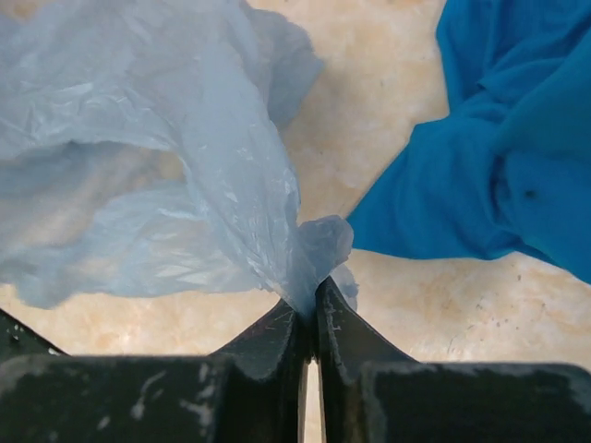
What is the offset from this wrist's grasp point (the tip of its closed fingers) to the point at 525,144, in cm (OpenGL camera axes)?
(13.7, 7.0, -8.9)

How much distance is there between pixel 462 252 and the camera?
0.319m

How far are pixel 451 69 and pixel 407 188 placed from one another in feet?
0.364

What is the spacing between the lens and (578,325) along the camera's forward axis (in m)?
0.303

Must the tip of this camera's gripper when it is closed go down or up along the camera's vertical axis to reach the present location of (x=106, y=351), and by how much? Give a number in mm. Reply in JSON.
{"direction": "down", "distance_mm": 98}

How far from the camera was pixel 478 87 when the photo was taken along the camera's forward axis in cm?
32.3

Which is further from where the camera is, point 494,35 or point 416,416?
point 494,35

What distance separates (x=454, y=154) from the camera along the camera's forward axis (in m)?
0.301

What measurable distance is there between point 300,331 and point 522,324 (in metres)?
0.295

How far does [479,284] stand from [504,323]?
0.037m

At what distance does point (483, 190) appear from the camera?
287mm

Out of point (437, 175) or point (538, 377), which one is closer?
point (538, 377)

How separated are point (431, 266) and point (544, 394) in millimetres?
317

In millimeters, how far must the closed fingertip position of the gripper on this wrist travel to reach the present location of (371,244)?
188

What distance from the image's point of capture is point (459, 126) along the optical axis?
29.3 centimetres

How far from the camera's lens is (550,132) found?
20.8 centimetres

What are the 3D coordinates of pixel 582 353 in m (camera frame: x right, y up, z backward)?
(0.229, -0.106, -0.300)

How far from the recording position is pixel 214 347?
0.359 meters

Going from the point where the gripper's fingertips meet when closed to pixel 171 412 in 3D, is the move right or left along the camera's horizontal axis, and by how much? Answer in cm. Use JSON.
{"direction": "left", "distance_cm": 1.6}

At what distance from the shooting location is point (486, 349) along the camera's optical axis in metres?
0.314

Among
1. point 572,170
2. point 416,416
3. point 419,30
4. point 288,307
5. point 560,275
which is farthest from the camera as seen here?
point 419,30

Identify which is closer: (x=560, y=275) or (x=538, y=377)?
(x=538, y=377)

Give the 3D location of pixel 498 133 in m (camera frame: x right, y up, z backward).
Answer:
(0.142, 0.062, -0.268)

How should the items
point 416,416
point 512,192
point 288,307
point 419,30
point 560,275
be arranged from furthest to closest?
point 419,30
point 560,275
point 512,192
point 288,307
point 416,416

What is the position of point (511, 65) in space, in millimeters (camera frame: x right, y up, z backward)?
(177, 128, -314)

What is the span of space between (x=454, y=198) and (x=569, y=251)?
0.106 m

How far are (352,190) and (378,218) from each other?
0.037 m
